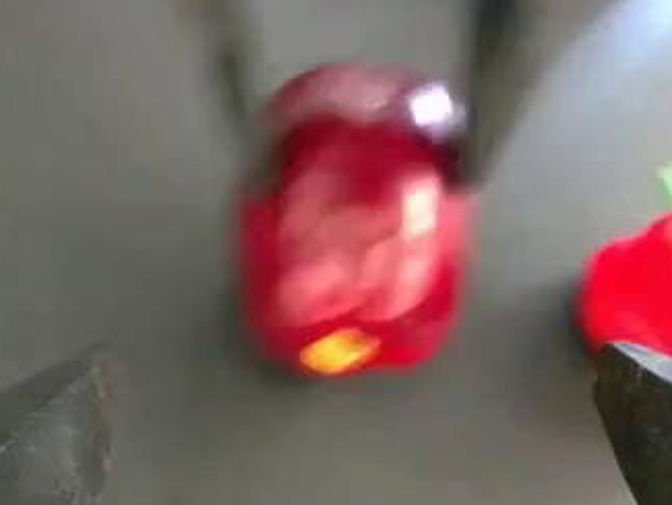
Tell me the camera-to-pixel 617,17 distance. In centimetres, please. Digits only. 30.0
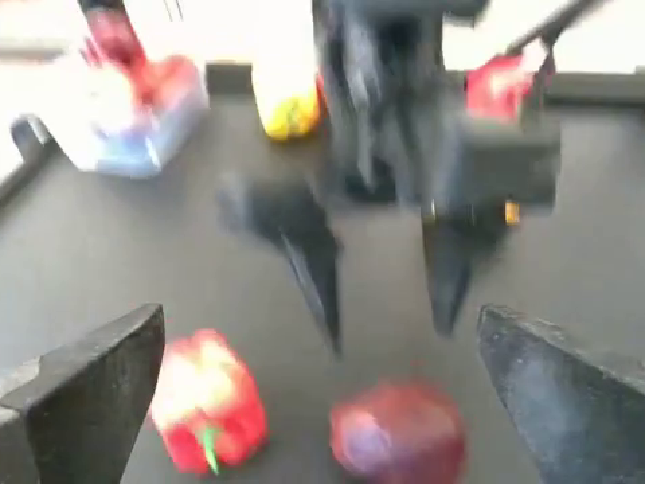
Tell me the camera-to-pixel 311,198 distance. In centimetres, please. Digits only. 21.4
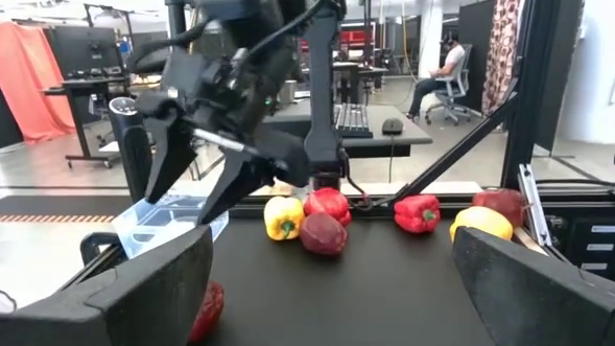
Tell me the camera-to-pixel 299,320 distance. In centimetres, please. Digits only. 43.0
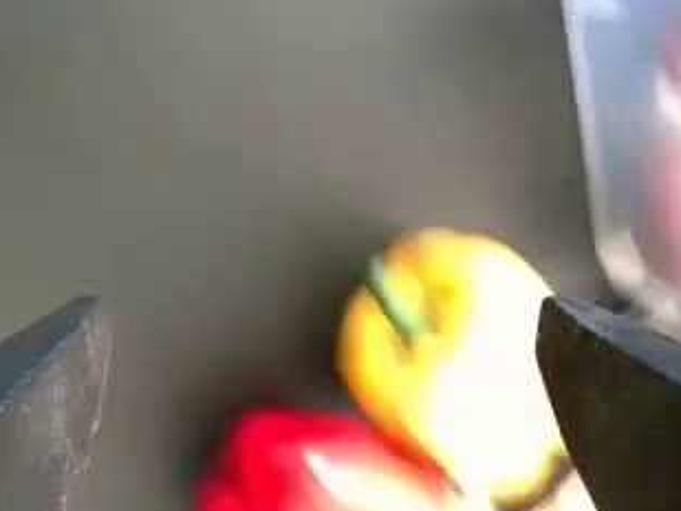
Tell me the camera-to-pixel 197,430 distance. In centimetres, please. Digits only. 24.9
